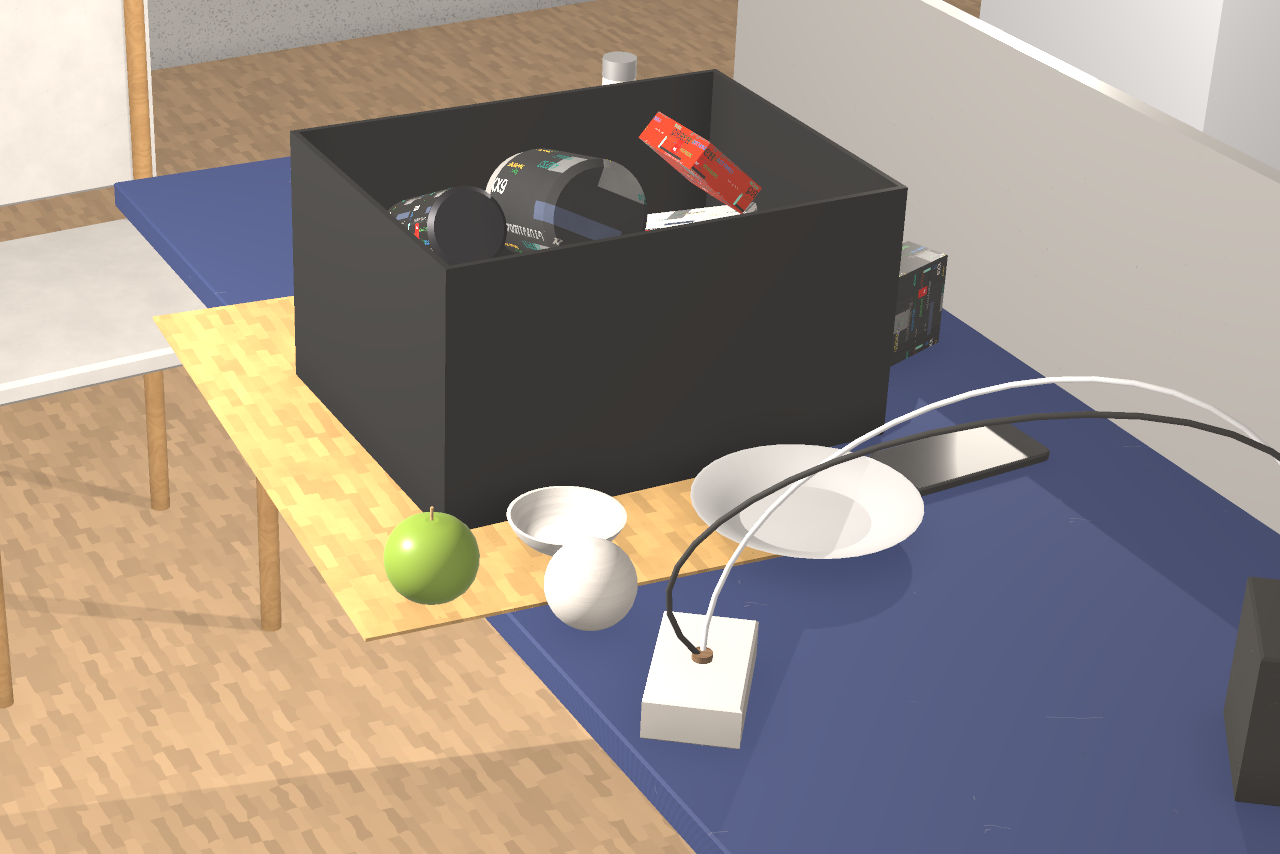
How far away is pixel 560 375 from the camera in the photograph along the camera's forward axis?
185.6cm

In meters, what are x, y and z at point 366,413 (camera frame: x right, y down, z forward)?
(-0.218, -0.011, 1.965)

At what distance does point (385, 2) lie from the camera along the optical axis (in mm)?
5572

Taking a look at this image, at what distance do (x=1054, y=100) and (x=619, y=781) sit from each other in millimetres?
1173

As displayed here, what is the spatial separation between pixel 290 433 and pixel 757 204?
457 millimetres

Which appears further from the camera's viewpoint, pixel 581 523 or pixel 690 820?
pixel 581 523

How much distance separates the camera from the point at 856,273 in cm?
195.6

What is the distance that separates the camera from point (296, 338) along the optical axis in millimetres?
2079

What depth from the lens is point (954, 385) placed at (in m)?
2.14

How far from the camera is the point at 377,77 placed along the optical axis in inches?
210.41

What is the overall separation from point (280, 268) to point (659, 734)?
82.2cm

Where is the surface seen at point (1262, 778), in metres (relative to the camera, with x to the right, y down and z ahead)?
(0.403, 0.228, 1.598)

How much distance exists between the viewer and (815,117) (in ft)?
8.71

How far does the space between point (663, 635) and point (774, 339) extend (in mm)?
335

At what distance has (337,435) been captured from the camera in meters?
2.00

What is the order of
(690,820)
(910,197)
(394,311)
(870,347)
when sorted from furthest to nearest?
1. (910,197)
2. (870,347)
3. (394,311)
4. (690,820)

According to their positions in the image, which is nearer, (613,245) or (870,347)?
(613,245)
